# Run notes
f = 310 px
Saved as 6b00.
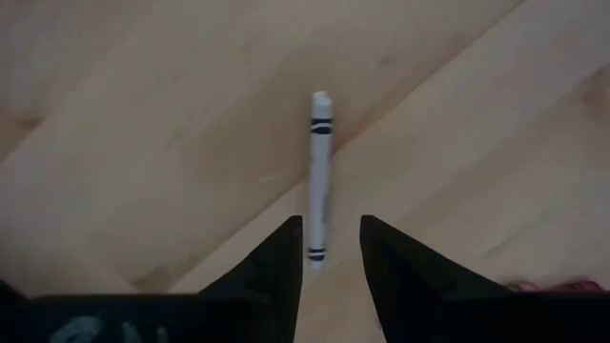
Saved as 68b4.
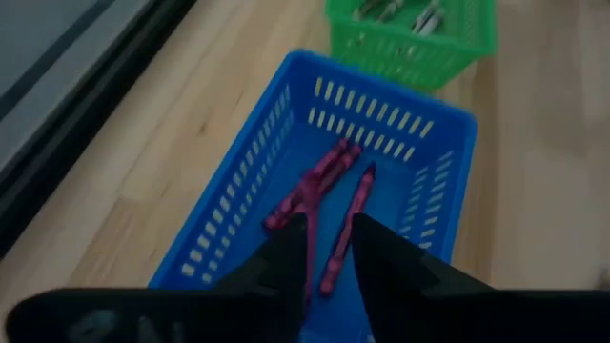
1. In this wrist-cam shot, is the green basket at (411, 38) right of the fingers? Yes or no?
Yes.
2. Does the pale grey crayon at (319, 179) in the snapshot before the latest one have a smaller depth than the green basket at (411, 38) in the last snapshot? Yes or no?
Yes.
